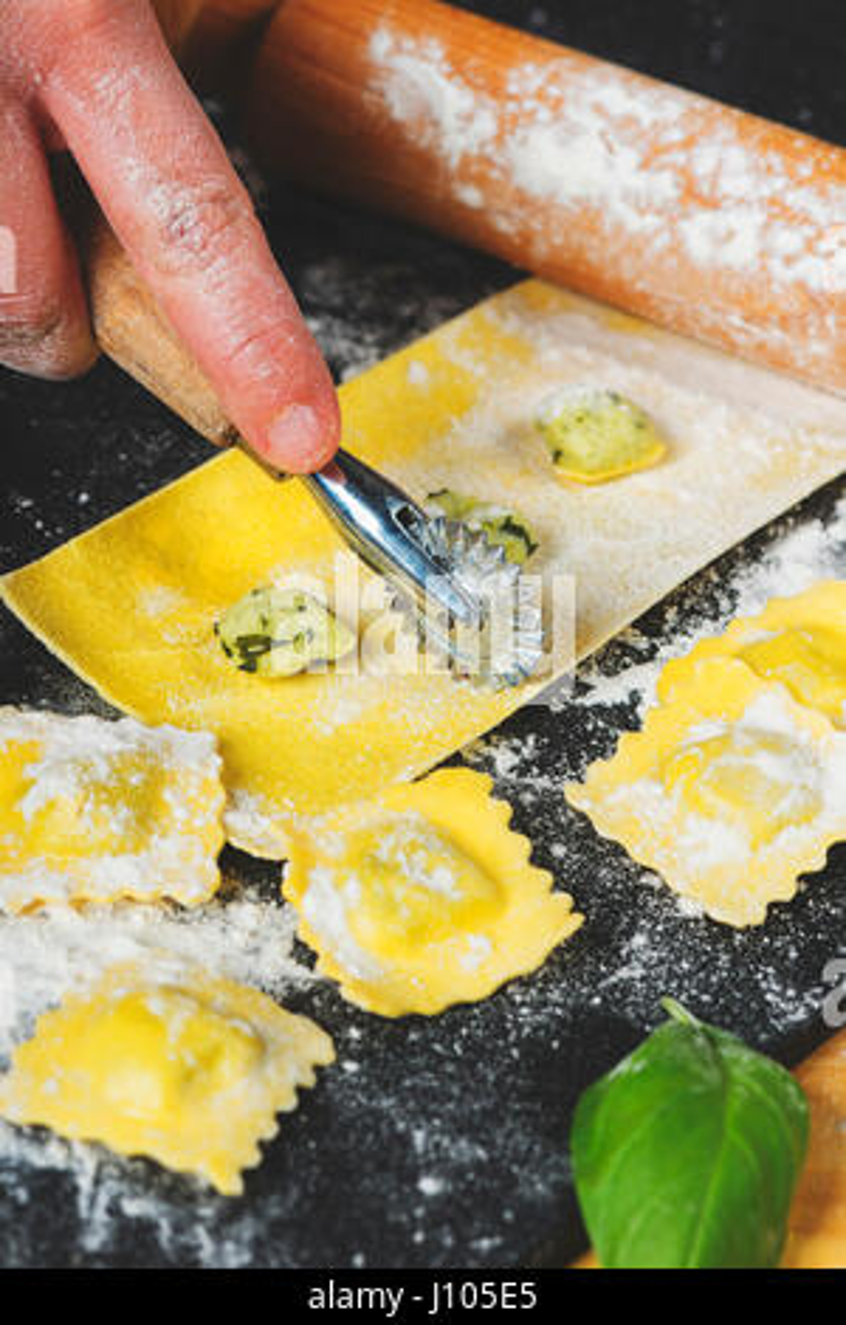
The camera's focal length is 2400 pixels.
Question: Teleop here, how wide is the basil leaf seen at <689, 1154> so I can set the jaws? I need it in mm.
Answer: 36 mm

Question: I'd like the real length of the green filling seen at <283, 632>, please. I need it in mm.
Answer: 26 mm end to end.

